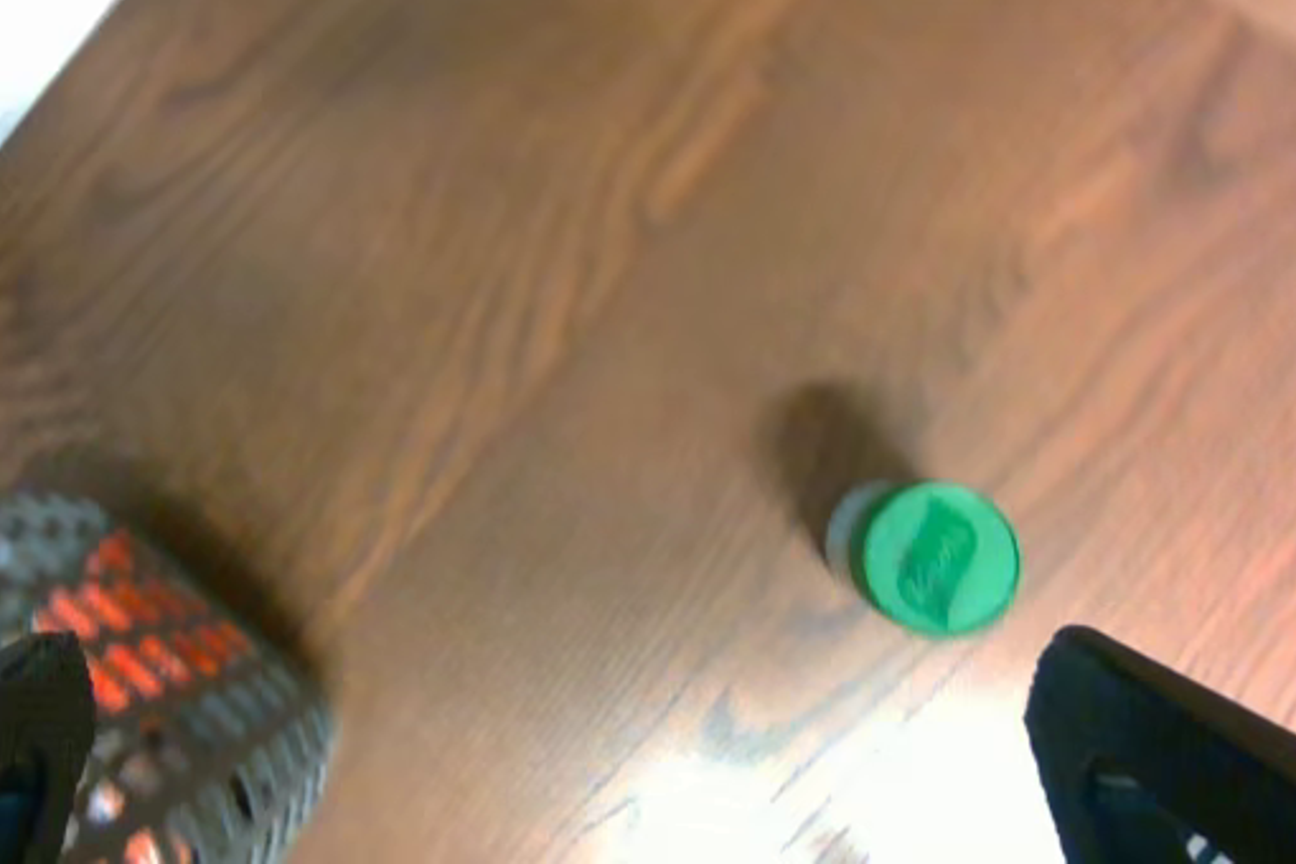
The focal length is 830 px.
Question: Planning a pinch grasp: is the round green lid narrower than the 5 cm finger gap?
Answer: No.

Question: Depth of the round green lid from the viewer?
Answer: About 35.0 cm.

